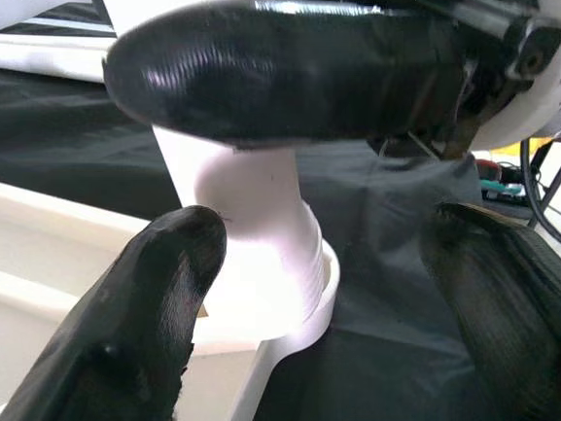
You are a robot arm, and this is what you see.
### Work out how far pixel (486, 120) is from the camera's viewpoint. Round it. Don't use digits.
Ten centimetres

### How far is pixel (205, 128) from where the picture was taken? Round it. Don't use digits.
Seven centimetres

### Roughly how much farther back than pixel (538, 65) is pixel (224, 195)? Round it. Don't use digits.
Three centimetres

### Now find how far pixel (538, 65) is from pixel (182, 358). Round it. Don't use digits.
Nine centimetres

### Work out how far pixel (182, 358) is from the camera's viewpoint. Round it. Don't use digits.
Eight centimetres

